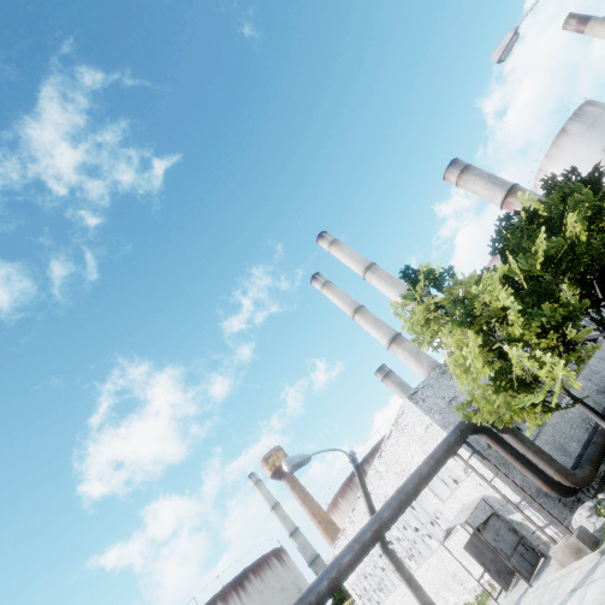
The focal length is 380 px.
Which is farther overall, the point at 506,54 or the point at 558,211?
the point at 558,211

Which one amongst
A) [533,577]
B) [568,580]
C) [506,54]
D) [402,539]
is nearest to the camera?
[506,54]

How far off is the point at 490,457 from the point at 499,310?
8011 millimetres

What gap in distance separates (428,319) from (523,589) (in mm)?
11618

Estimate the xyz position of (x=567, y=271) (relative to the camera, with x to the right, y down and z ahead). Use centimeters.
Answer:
(1025, -122, 1430)

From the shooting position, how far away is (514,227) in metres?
17.2

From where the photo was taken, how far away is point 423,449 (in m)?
19.1

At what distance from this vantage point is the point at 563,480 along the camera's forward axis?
14269mm

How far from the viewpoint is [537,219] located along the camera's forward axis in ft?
61.9

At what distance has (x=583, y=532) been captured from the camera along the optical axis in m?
12.6

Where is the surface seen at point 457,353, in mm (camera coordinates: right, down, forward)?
(5320, 1681, 12883)

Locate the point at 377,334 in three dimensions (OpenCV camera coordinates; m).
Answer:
(9.59, 3.95, 47.91)

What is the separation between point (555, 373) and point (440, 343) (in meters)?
4.05

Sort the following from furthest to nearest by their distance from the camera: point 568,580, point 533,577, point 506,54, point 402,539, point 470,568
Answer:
point 402,539
point 470,568
point 533,577
point 568,580
point 506,54

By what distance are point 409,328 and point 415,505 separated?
33.4 m

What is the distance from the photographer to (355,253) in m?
46.7

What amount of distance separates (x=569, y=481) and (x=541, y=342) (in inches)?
227

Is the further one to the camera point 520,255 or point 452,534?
point 452,534

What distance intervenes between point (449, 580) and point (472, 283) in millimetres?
18268

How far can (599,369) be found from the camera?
2121 centimetres

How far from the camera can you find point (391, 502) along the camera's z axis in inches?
511

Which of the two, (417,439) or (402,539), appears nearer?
(417,439)

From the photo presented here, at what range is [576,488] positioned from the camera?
14.9 m
